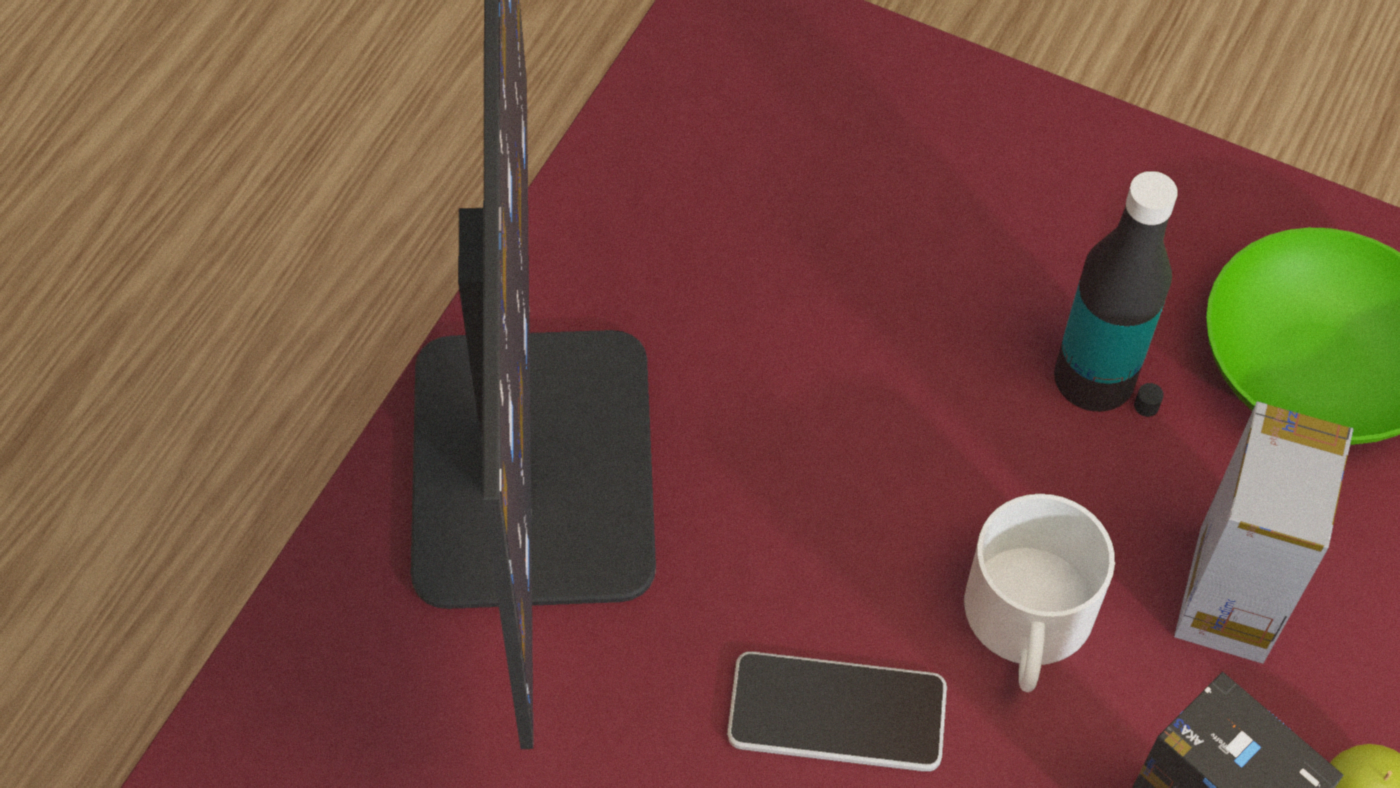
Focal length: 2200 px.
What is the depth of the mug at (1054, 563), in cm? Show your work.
Physical span: about 11.4 cm
Edge pixels: (975, 634), (1100, 523)
Span in the image = sqrt((1100 - 975)^2 + (634 - 523)^2) = 167 px
Distance = focal length * physical span / span in the image = 2200 * 11.4 / 167 = 150.2 cm
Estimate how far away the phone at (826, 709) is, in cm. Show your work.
Physical span: about 14.2 cm
Edge pixels: (732, 699), (943, 723)
Span in the image = sqrt((943 - 732)^2 + (723 - 699)^2) = 212 px
Distance = focal length * physical span / span in the image = 2200 * 14.2 / 212 = 147.4 cm
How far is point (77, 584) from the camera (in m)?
2.326
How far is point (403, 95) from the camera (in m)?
2.670
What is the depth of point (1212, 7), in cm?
275.7
